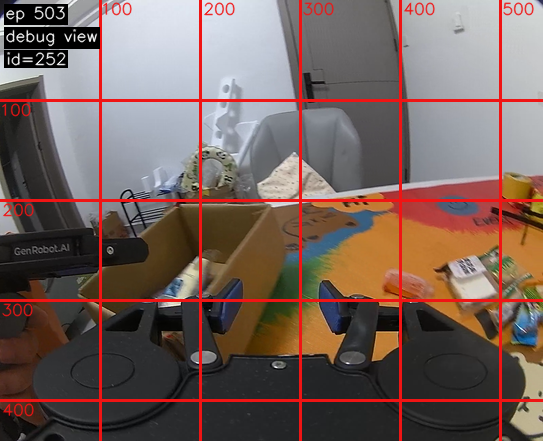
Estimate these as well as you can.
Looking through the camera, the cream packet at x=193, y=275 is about 0.3 metres away.
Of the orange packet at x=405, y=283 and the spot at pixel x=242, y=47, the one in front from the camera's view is the orange packet at x=405, y=283.
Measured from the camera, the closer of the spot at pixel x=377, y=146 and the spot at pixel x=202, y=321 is the spot at pixel x=202, y=321.
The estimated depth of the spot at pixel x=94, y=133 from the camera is 1.8 metres.
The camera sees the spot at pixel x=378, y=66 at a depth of 1.6 metres.
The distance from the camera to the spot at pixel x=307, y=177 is 1.0 metres.
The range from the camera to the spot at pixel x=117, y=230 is 2.2 metres.
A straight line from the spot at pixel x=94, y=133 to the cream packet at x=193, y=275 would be 2.4 metres long.
